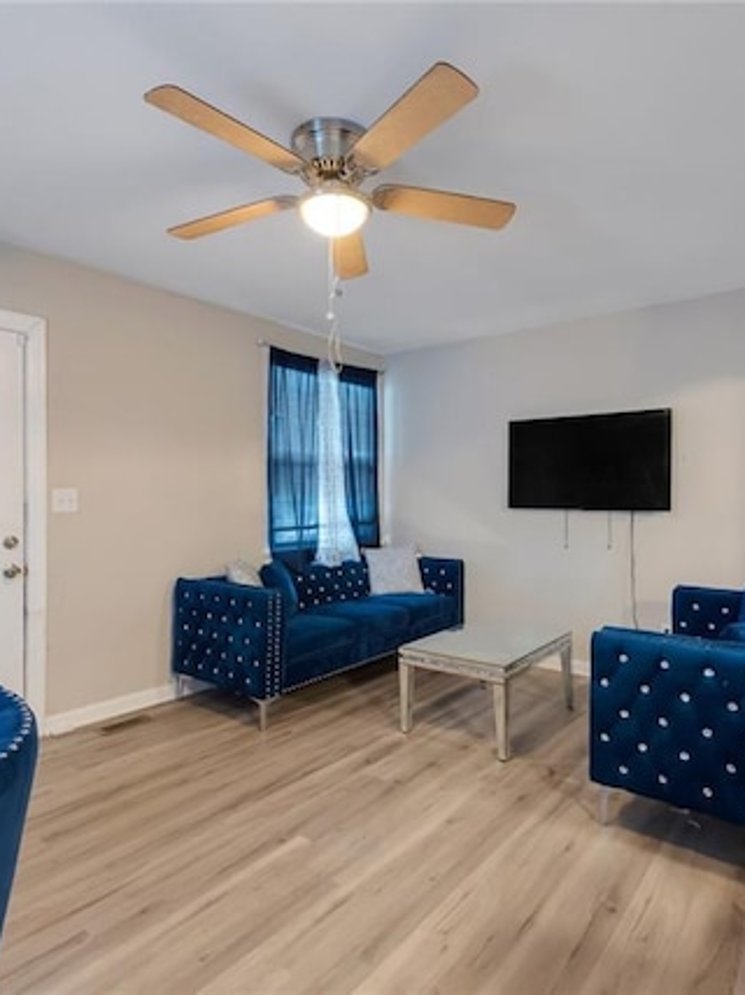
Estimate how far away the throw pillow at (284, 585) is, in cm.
409.0
